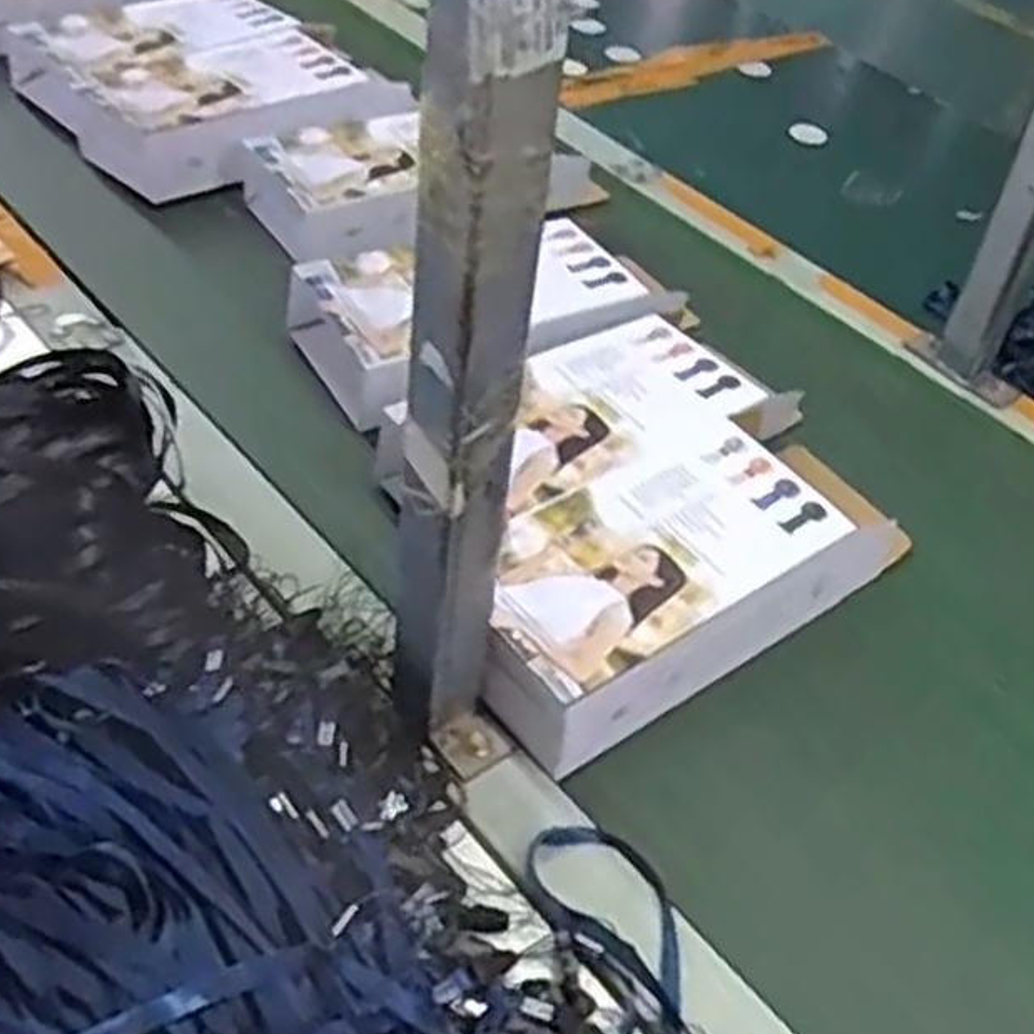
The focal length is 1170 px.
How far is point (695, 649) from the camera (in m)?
0.55
